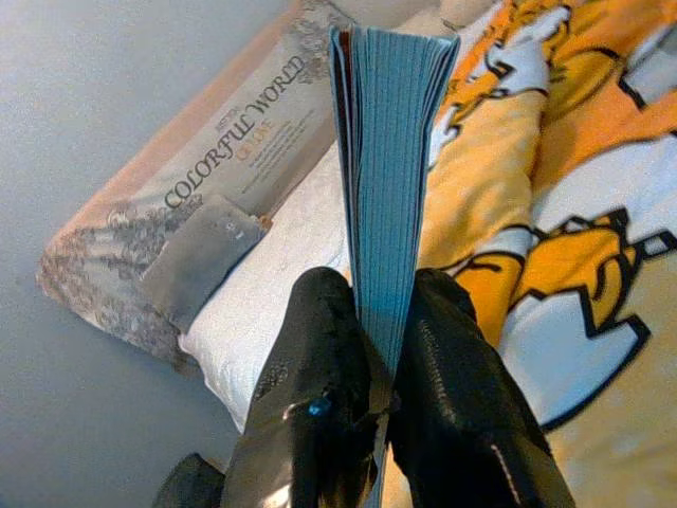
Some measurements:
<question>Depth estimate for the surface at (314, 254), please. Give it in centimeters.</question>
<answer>about 82.5 centimeters</answer>
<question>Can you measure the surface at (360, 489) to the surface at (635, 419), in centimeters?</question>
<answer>about 19.7 centimeters</answer>
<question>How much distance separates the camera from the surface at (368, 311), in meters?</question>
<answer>about 0.077 meters</answer>
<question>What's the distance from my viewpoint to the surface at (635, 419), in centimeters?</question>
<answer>about 20.4 centimeters</answer>
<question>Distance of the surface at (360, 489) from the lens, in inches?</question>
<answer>about 2.7 inches</answer>
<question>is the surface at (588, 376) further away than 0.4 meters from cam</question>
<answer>no</answer>
